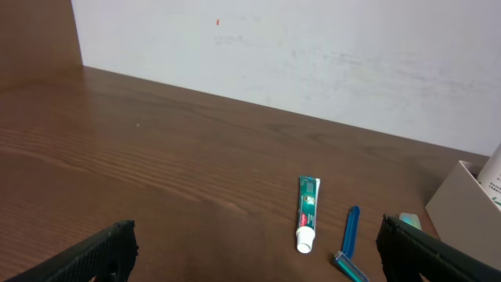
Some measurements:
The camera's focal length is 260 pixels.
(1) Along the approach direction, how far must the gripper still advance to reach the toothpaste at x=308, y=182?
Solution: 23.7 cm
(2) How far do the arm's fingertips sit from the white tube at x=488, y=172?
Solution: 34.4 cm
(3) gripper to the toothpaste at x=308, y=182: go left or go right?
Solution: Right
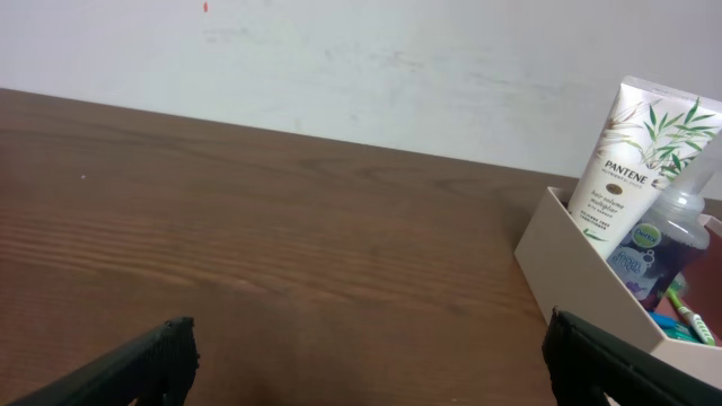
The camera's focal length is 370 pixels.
(4) Along the approach direction, how far must the gripper still advance to reach the bottle?
Solution: 21.3 cm
(5) How far do the arm's fingertips sit from the tube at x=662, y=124?
Solution: 31.3 cm
(6) gripper to the bottle: go left or go right?
Solution: Right
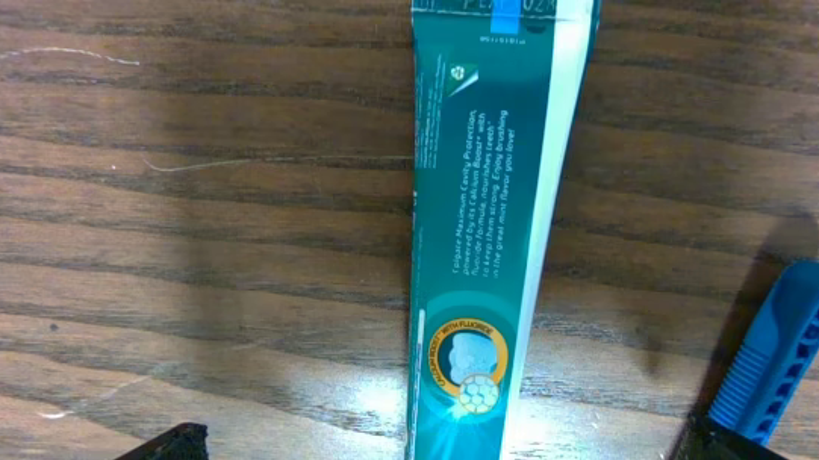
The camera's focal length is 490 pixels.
(7) Along the approach direction, how far must the gripper still advance to reach the blue razor?
Solution: 1.0 cm
(8) gripper to the blue razor: go left or go right?
Solution: Right
